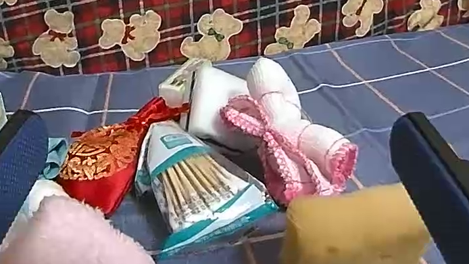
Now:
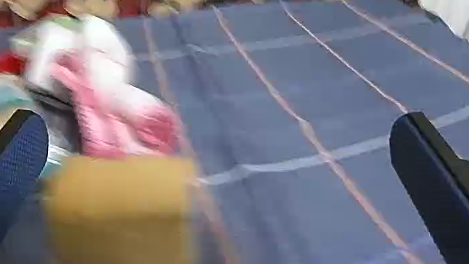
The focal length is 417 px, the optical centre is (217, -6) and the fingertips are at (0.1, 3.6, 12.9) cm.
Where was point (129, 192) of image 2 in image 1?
[371, 220]
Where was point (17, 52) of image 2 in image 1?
[166, 97]
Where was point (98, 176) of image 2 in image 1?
[335, 209]
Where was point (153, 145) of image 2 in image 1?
[337, 180]
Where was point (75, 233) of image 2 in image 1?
out of view
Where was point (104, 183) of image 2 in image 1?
[344, 215]
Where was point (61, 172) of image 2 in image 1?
[296, 211]
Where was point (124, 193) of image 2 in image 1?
[367, 222]
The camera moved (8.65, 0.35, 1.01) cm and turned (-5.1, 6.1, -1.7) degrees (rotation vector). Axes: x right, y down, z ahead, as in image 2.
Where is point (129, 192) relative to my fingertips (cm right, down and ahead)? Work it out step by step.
In image 1: (371, 220)
Lens distortion: too large to triangulate
Estimated depth ≈ 15.6 cm
Right of the camera ≈ -3.7 cm
Down from the camera ≈ 8.2 cm
Offset = (right, down, depth) - fingertips = (-3.7, 8.2, 15.6) - (0.1, 3.6, 12.9) = (-3.8, 4.6, 2.7) cm
Between the fingers? no
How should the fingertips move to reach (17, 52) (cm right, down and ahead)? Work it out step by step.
In image 1: (166, 97)
Lens distortion: too large to triangulate
Estimated depth ≈ 31.0 cm
Right of the camera ≈ -16.4 cm
Down from the camera ≈ 4.7 cm
Offset = (right, down, depth) - fingertips = (-16.4, 4.7, 31.0) - (0.1, 3.6, 12.9) = (-16.5, 1.1, 18.1) cm
Between the fingers? no
